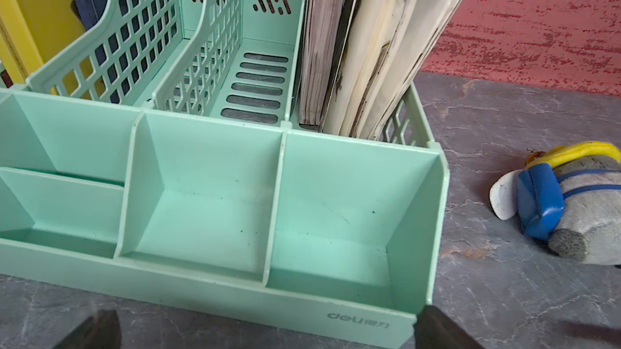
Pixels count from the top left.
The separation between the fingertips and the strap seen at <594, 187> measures 242 mm.
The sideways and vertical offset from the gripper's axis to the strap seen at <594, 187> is 216 mm right and 24 mm down.
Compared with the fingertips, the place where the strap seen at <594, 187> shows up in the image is higher.
